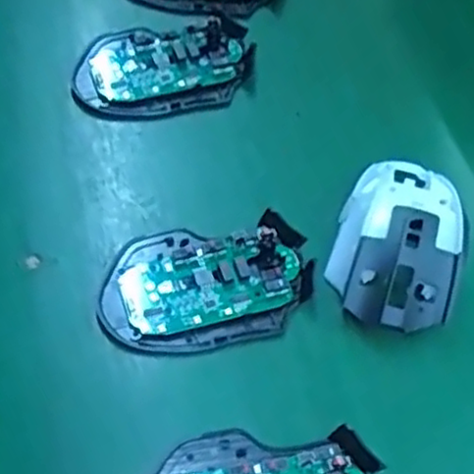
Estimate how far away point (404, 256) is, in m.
0.372
